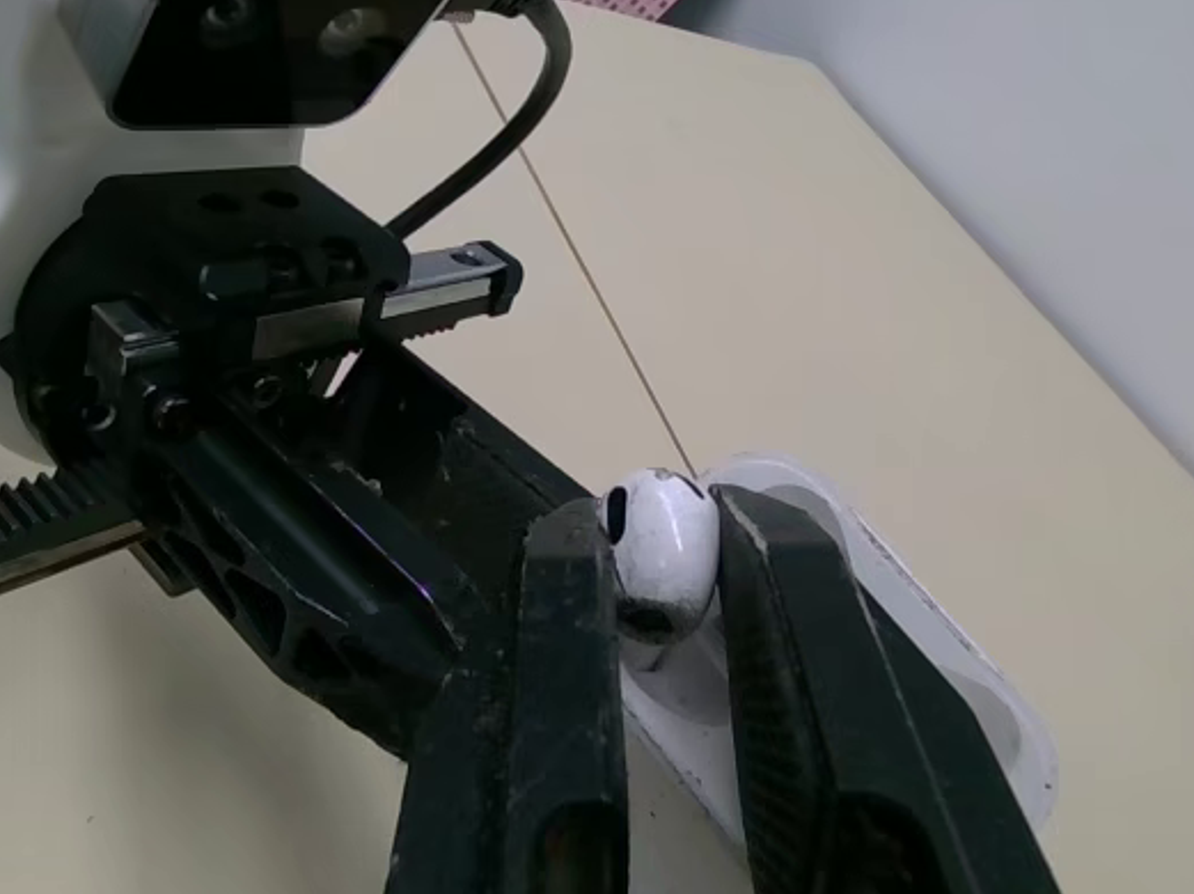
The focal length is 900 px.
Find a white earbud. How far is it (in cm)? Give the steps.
Position in the image: (661, 523)
Endpoints: (650, 471), (682, 638)
Apparent size = √((682 − 650)² + (638 − 471)²) = 170 px
Physical size ≈ 1.8 cm
Distance from the camera = focal length × physical size / apparent size = 900 × 1.8 / 170 = 9.5 cm
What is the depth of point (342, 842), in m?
0.229
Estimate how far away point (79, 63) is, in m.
0.106
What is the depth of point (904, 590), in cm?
10.1
